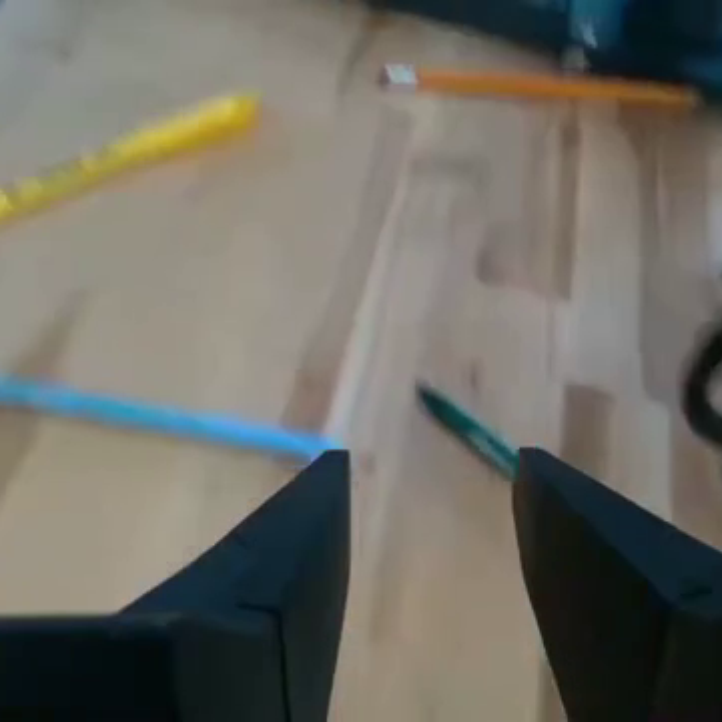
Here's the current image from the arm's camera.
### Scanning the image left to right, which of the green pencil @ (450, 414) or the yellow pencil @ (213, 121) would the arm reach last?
the green pencil

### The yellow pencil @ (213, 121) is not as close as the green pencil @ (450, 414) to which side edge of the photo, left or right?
right

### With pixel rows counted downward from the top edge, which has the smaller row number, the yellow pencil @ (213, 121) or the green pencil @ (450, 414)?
the yellow pencil

